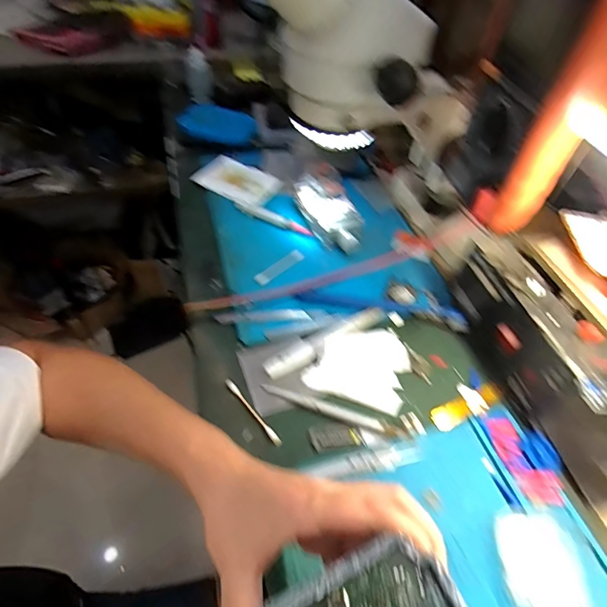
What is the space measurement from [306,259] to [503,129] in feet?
0.832

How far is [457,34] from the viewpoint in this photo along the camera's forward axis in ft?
1.796

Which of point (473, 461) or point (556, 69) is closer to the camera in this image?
point (556, 69)

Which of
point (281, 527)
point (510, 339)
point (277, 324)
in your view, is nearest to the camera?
point (281, 527)

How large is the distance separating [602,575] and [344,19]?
0.452 meters

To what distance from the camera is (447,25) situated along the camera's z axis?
1.774 feet

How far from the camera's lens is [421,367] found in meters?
0.405

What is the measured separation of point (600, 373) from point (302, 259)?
1.019 ft

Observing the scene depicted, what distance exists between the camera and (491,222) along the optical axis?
13.10 inches

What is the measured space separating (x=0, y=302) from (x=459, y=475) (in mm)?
1302

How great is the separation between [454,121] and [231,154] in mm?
338

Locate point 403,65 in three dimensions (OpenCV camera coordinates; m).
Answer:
(0.080, -0.189, 0.319)

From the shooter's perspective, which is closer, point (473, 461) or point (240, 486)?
point (240, 486)

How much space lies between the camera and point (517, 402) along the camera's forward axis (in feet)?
1.225

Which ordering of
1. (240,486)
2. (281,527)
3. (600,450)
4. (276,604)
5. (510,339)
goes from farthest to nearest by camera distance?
(510,339), (600,450), (240,486), (281,527), (276,604)

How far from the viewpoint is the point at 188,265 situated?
47.3 centimetres

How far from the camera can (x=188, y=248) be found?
496mm

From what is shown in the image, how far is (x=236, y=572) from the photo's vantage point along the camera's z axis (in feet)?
0.730

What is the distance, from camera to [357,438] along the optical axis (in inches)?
13.76

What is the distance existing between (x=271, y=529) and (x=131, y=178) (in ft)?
3.178

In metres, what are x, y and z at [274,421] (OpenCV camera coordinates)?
(-0.025, 0.105, 0.355)

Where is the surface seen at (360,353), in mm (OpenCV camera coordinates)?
(58, 50, 402)
